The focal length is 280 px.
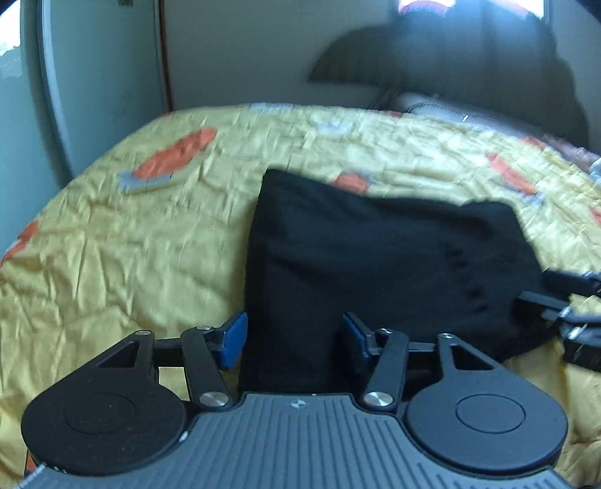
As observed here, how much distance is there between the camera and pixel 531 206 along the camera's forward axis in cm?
31.4

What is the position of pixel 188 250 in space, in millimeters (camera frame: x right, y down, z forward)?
(-94, -1, 231)

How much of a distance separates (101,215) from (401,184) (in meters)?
0.369

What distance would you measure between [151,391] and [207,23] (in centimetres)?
151.3

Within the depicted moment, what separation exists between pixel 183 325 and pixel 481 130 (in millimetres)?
818

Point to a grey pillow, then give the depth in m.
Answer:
(432,105), 0.890 m

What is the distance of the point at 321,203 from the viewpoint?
9.50 inches

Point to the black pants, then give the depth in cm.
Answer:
[376, 263], 19.2 cm

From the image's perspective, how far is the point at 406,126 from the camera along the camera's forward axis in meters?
0.526

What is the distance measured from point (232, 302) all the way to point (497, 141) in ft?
2.442

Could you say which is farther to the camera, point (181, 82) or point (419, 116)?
point (181, 82)

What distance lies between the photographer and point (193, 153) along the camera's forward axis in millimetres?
378

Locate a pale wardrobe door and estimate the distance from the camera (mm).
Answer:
(105, 75), 691 mm

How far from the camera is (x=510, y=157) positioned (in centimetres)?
47.3

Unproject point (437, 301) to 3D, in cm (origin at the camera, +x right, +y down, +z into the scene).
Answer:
(9.3, 3.3, 16.7)

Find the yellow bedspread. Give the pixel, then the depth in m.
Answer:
(132, 244), 0.234 m

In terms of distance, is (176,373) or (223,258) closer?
(176,373)

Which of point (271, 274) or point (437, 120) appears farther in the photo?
point (437, 120)

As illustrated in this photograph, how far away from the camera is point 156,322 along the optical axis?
0.175 meters

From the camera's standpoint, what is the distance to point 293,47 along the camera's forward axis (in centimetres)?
106.4

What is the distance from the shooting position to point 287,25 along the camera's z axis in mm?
987
